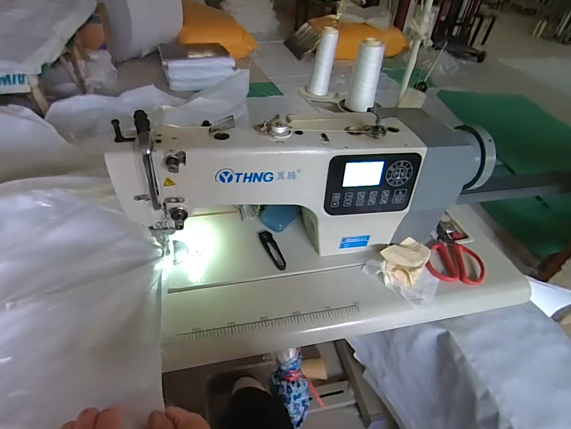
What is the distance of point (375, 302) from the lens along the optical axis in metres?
0.57

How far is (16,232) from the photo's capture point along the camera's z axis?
1.774 ft

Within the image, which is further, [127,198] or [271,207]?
[271,207]

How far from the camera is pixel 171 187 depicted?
18.52 inches

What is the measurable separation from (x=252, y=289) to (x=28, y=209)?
15.65 inches

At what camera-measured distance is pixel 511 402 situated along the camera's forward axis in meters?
0.66

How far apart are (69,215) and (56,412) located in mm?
317

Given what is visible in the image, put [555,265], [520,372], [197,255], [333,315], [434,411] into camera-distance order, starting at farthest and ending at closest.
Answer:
[555,265] > [434,411] > [520,372] > [197,255] > [333,315]

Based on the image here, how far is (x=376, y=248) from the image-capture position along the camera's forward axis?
25.13 inches

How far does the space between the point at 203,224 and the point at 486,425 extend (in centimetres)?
68.8

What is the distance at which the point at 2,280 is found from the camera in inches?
20.14

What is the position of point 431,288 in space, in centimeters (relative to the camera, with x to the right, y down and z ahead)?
(25.7, 13.0, 59.2)

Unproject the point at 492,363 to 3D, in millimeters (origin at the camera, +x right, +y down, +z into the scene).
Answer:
(437, 315, 711)

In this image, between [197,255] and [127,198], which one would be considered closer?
[127,198]

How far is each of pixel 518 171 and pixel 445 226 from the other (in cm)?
170.7

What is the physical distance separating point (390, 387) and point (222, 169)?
793 millimetres

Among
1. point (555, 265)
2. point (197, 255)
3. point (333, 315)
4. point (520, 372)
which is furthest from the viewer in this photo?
point (555, 265)

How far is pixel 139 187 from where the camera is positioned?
463 millimetres

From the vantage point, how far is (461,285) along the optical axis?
1.971 feet

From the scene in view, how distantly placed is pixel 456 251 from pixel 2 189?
0.82 metres

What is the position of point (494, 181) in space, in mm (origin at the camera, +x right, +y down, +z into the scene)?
(1377, -216, 2221)

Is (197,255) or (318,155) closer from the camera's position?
(318,155)

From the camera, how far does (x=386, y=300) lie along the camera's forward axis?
1.883 ft
